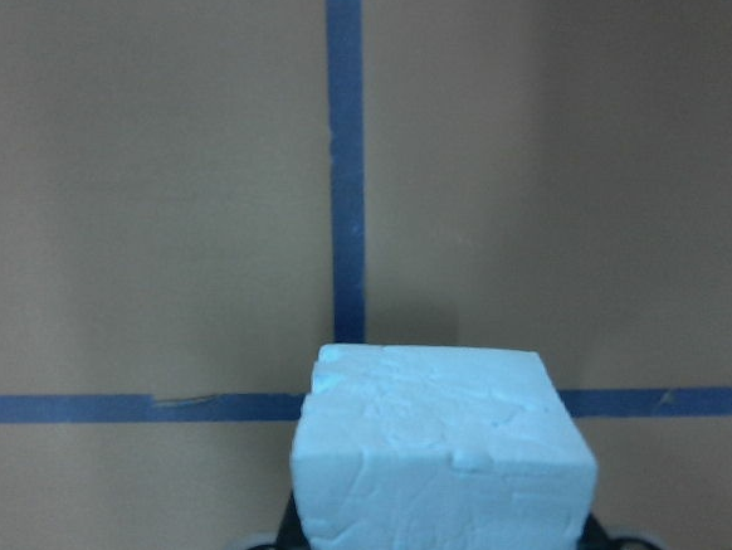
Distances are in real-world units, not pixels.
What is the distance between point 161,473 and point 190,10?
148 mm

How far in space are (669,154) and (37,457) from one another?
22.7 centimetres

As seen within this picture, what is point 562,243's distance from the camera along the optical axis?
178 millimetres

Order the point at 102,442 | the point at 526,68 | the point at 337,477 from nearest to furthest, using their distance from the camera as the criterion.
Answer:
the point at 337,477 < the point at 526,68 < the point at 102,442

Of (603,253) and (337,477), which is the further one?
(603,253)

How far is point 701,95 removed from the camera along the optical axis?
0.167 m

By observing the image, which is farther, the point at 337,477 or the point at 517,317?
the point at 517,317

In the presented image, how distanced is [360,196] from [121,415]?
108 millimetres

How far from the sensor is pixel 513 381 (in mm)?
133

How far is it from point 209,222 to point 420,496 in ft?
0.360

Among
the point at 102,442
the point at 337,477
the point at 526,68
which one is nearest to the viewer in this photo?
the point at 337,477

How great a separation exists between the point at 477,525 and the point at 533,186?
0.338ft

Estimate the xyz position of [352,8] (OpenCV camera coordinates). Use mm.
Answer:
(-4, -76, 166)

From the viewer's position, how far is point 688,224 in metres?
0.175

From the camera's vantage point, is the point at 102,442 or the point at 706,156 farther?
the point at 102,442

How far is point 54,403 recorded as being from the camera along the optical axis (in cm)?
19.6

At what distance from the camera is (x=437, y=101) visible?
0.170 meters

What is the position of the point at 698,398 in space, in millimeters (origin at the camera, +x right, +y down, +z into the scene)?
(109, 40, 187)

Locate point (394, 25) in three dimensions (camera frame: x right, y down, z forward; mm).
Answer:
(8, -71, 166)

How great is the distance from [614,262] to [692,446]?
0.070 metres

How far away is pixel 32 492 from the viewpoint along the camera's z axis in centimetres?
20.4

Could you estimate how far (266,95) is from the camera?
0.565 feet

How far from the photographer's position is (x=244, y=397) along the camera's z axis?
0.192m
